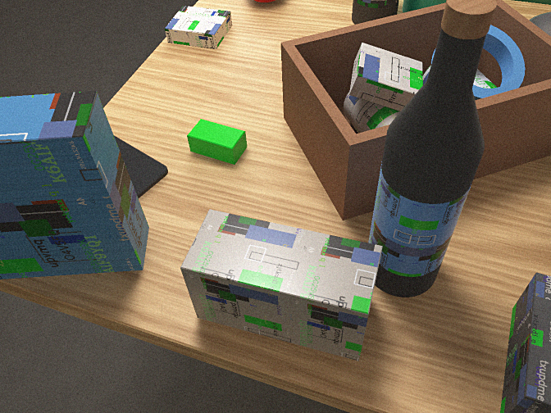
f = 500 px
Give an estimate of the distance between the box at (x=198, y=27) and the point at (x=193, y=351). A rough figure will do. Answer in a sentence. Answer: Taking depth into account, the box at (x=198, y=27) and the point at (x=193, y=351) are 55 cm apart.
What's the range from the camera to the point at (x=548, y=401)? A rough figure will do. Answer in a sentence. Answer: The picture puts the point at (x=548, y=401) at a depth of 38 cm.
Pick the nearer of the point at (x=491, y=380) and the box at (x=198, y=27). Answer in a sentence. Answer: Depth-wise, of the point at (x=491, y=380) and the box at (x=198, y=27), the nearer is the point at (x=491, y=380).
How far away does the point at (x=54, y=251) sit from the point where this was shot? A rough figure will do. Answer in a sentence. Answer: The camera is separated from the point at (x=54, y=251) by 52 cm.
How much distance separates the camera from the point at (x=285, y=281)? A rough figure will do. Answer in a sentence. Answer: The camera sees the point at (x=285, y=281) at a depth of 43 cm.
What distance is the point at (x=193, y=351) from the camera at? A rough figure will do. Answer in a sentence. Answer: The camera sees the point at (x=193, y=351) at a depth of 50 cm.
